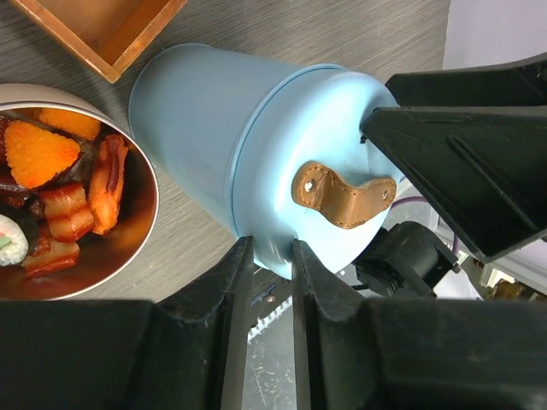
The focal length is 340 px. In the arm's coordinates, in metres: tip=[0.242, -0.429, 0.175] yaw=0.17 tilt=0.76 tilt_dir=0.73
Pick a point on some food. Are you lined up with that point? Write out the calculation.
Food: at (38, 154)
Where the gripper would land if lowered straight down: (268, 244)
Error right in the image: about -0.067 m
Error up in the image: about 0.025 m
Image right, in the arm's axes = (cos(yaw), sin(yaw)) = (cos(0.17), sin(0.17)) = (0.986, 0.169)
Image up, in the arm's axes = (-sin(yaw), cos(yaw)) = (-0.169, 0.986)
Move = error right * image right + error up * image up = -0.067 * (0.986, 0.169) + 0.025 * (-0.169, 0.986) = (-0.070, 0.013) m
Target = tip + move = (0.242, -0.429) + (-0.070, 0.013) = (0.172, -0.416) m
Length of the move = sqrt((-0.070)^2 + 0.013^2) = 0.071 m
Lined up (within 0.02 m)? 0.071 >= 0.02, so no
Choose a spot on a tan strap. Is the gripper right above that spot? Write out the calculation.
Tan strap: at (320, 190)
Where the gripper would land if lowered straight down: (268, 244)
Error right in the image: about 0.025 m
Error up in the image: about 0.021 m
Image right, in the arm's axes = (cos(yaw), sin(yaw)) = (cos(0.17), sin(0.17)) = (0.986, 0.169)
Image up, in the arm's axes = (-sin(yaw), cos(yaw)) = (-0.169, 0.986)
Move = error right * image right + error up * image up = 0.025 * (0.986, 0.169) + 0.021 * (-0.169, 0.986) = (0.021, 0.025) m
Target = tip + move = (0.242, -0.429) + (0.021, 0.025) = (0.263, -0.404) m
Length of the move = sqrt(0.021^2 + 0.025^2) = 0.033 m
Lined up (within 0.02 m)? 0.033 >= 0.02, so no
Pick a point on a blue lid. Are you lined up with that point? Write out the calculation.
Blue lid: at (308, 123)
Where the gripper would land if lowered straight down: (268, 244)
Error right in the image: about 0.020 m
Error up in the image: about 0.051 m
Image right, in the arm's axes = (cos(yaw), sin(yaw)) = (cos(0.17), sin(0.17)) = (0.986, 0.169)
Image up, in the arm's axes = (-sin(yaw), cos(yaw)) = (-0.169, 0.986)
Move = error right * image right + error up * image up = 0.020 * (0.986, 0.169) + 0.051 * (-0.169, 0.986) = (0.011, 0.054) m
Target = tip + move = (0.242, -0.429) + (0.011, 0.054) = (0.253, -0.375) m
Length of the move = sqrt(0.011^2 + 0.054^2) = 0.055 m
Lined up (within 0.02 m)? 0.055 >= 0.02, so no
